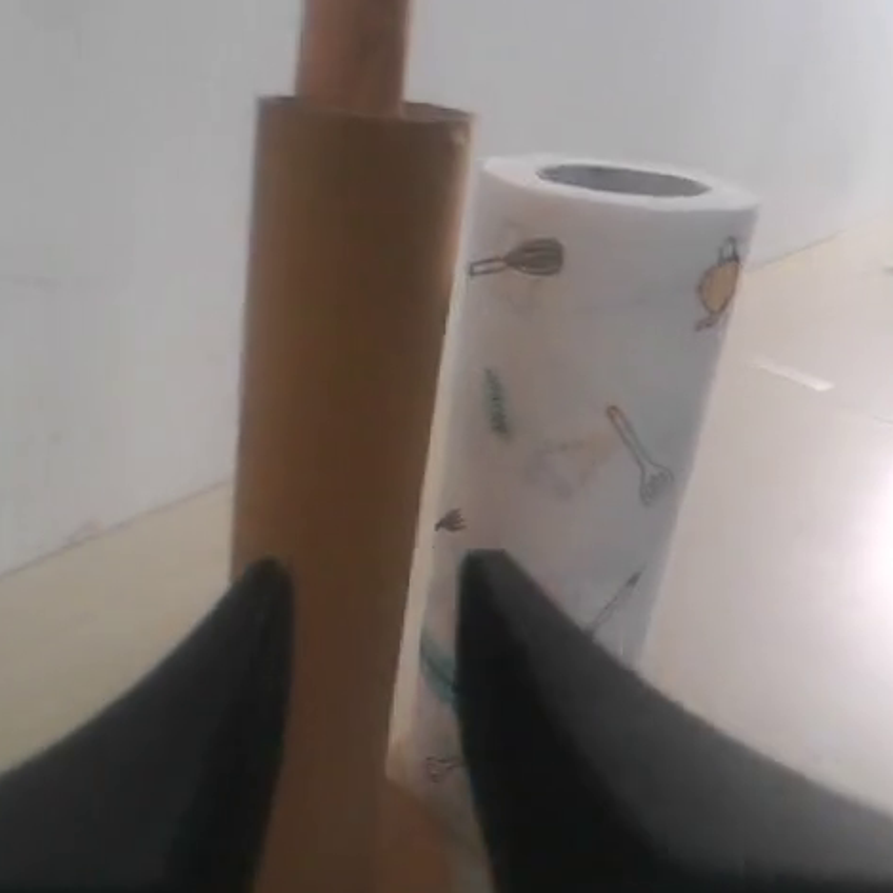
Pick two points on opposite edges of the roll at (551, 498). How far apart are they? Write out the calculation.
True span ≈ 7.3 cm
Edges: (444, 481), (674, 519)
Span in the image = sqrt((674 - 444)^2 + (519 - 481)^2) = 233 px
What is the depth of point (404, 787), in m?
0.362
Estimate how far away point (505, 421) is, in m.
0.284
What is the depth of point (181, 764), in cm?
6.9
